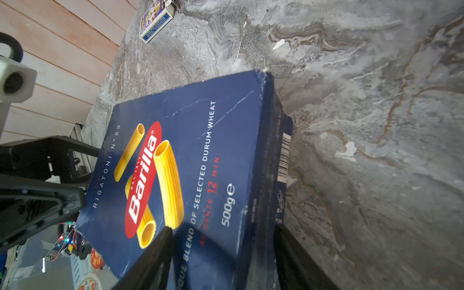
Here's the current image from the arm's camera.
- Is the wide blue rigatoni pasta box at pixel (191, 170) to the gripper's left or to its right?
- left
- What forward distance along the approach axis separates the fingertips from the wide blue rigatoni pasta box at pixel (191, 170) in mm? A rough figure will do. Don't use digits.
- twenty millimetres
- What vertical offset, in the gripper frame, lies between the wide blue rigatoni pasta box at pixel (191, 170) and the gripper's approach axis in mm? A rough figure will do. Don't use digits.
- up twenty-eight millimetres
